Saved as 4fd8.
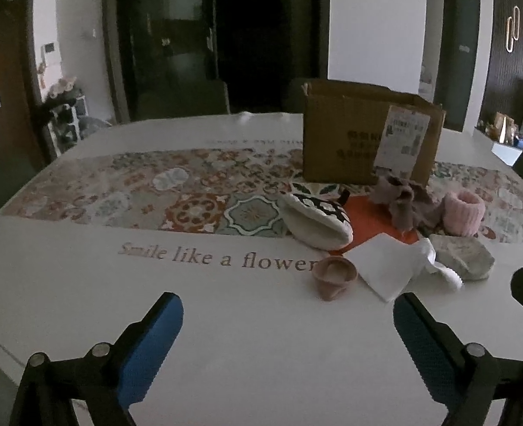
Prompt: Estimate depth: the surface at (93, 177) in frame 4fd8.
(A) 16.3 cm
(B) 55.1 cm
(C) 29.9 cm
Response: (B) 55.1 cm

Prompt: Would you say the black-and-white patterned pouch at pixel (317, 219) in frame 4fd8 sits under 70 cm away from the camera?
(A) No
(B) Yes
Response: (B) Yes

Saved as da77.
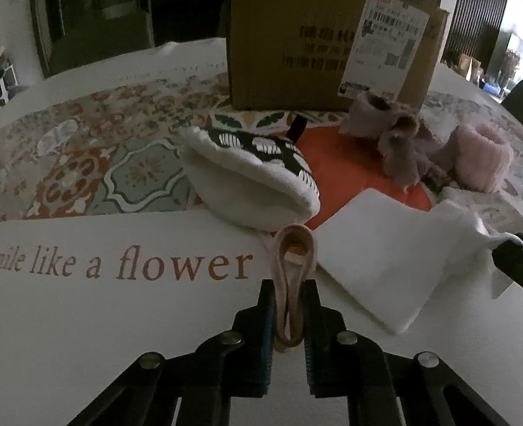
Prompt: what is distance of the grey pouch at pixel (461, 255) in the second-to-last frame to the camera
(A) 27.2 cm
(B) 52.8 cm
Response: (A) 27.2 cm

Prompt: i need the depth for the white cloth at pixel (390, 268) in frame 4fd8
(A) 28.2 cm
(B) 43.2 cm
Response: (A) 28.2 cm

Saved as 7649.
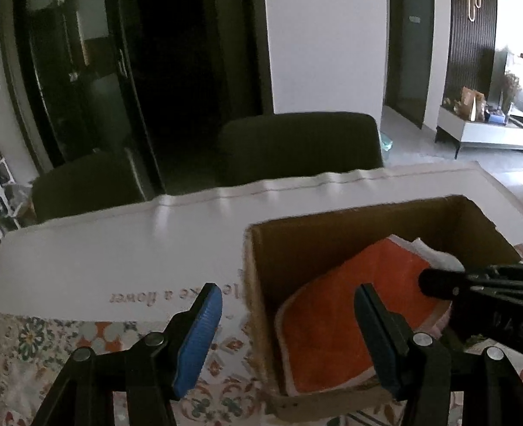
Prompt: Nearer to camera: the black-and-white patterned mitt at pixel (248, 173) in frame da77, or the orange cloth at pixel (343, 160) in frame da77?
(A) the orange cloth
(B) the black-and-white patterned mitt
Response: (B) the black-and-white patterned mitt

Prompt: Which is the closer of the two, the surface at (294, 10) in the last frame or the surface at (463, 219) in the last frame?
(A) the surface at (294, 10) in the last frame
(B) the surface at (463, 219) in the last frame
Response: (B) the surface at (463, 219) in the last frame

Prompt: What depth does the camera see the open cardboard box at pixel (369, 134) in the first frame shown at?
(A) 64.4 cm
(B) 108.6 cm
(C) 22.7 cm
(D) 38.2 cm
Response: (D) 38.2 cm

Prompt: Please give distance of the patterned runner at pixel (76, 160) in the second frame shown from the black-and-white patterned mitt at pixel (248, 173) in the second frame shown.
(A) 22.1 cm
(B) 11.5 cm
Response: (A) 22.1 cm

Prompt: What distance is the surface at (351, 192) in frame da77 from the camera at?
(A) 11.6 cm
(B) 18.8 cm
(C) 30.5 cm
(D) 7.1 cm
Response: (B) 18.8 cm

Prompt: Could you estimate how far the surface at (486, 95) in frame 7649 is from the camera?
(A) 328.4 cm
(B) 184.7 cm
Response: (B) 184.7 cm

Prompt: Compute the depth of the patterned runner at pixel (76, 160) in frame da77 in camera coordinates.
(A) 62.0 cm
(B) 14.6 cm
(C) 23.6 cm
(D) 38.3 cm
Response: (C) 23.6 cm

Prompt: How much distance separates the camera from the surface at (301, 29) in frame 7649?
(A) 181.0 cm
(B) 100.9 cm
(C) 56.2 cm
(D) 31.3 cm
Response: (B) 100.9 cm

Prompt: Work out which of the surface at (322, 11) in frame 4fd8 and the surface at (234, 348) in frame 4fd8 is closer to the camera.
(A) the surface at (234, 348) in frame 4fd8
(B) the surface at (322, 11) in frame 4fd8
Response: (A) the surface at (234, 348) in frame 4fd8

